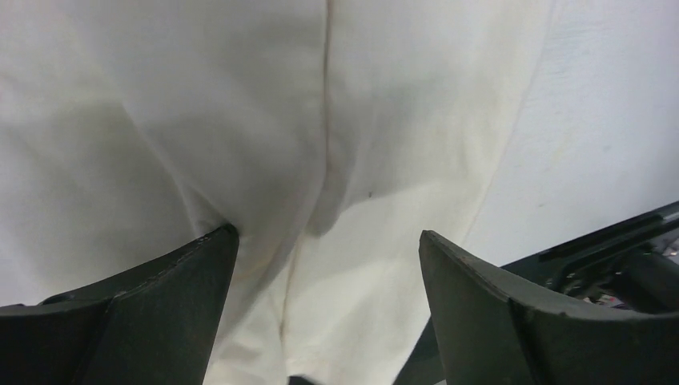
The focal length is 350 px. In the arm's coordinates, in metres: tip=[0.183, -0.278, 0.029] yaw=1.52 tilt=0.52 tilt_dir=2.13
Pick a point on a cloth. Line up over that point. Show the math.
Cloth: pixel (303, 119)
Spot straight below the gripper: (311, 214)
Error right in the image ~ 0.000 m
Error up in the image ~ 0.045 m
Image right, in the arm's axes = (cos(yaw), sin(yaw)) = (cos(1.52), sin(1.52)) = (0.051, 0.999)
Image up, in the arm's axes = (-sin(yaw), cos(yaw)) = (-0.999, 0.051)
Move = error right * image right + error up * image up = 0.000 * (0.051, 0.999) + 0.045 * (-0.999, 0.051) = (-0.045, 0.002) m
New position = tip + move = (0.183, -0.278) + (-0.045, 0.002) = (0.138, -0.276) m
Distance to move = sqrt((-0.045)**2 + 0.002**2) = 0.045 m
Already lined up (within 0.02 m)? 0.045 >= 0.02, so no
